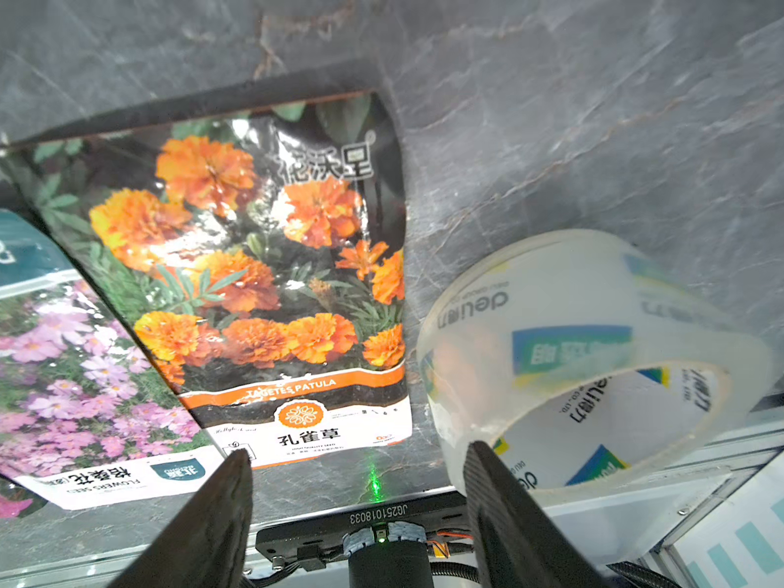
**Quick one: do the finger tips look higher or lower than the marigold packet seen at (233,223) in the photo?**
lower

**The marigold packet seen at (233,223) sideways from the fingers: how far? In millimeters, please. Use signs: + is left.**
38

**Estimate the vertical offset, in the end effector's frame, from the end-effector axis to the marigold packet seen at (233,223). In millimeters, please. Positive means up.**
59

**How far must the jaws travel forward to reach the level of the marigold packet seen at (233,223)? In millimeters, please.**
37

